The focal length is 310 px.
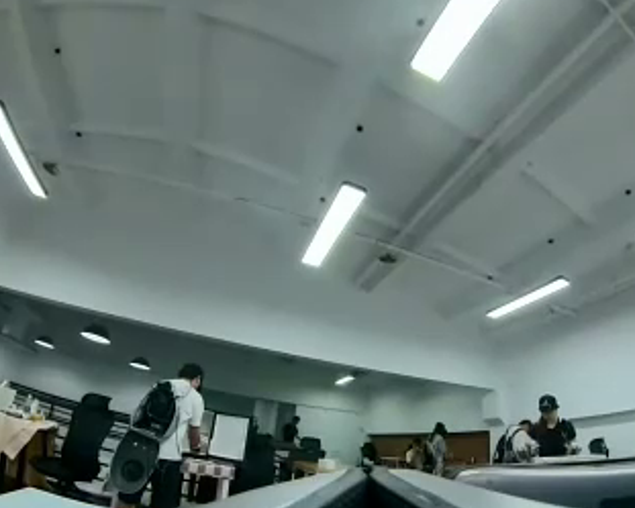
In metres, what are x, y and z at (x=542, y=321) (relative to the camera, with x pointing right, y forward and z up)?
(3.580, 4.081, -0.952)

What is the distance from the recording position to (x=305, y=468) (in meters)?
3.107

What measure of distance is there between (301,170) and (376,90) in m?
1.172

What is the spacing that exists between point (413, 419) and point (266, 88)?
5.418 m

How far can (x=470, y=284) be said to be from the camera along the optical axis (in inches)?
164.20

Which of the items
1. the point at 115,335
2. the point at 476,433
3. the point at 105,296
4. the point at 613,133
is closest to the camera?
the point at 613,133

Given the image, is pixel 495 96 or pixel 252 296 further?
pixel 252 296

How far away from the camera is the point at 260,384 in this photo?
532.0cm

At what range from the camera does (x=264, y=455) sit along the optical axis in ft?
9.580

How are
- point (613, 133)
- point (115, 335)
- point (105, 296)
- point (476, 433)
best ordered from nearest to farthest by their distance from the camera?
1. point (613, 133)
2. point (105, 296)
3. point (476, 433)
4. point (115, 335)

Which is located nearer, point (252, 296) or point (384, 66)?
point (384, 66)

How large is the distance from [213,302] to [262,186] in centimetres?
156.1

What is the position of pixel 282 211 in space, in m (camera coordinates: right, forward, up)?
(-0.311, 2.829, 0.388)

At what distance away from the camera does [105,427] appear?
7.630 feet

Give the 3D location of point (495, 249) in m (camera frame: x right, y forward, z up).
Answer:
(2.186, 3.489, 0.120)

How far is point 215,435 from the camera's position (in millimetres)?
2405

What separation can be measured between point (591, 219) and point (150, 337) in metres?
6.964

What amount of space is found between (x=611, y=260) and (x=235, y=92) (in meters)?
4.558

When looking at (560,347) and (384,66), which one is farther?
(560,347)

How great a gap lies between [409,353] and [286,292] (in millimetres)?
2031

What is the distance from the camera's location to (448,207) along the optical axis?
3.099 m

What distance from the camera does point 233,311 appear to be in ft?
12.765

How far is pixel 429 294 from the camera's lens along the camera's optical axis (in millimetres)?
4614
